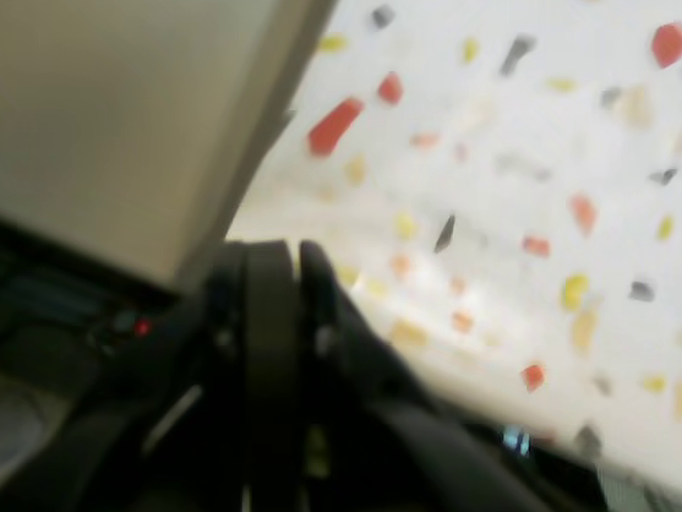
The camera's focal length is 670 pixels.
What's the depth to the surface at [527, 186] in inches? 9 inches
So how far away from us is the surface at [66, 315] in this picture in inches? 35 inches
the surface at [380, 368] vs the surface at [681, 234], which is further away The surface at [681, 234]
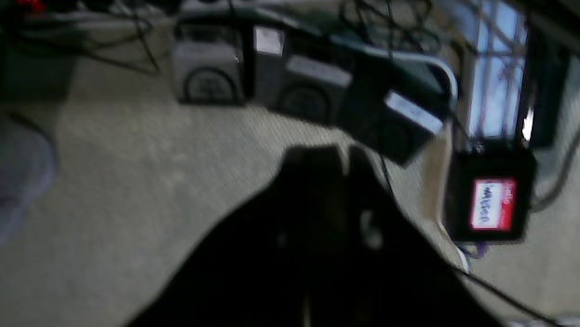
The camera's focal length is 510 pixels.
What's the depth to the small black box at pixel [490, 203] in inches? 22 inches
So how far away from us is the surface at [114, 131] in this picture in inches? 24 inches
the surface at [189, 156] vs the surface at [546, 101], which is further away The surface at [189, 156]
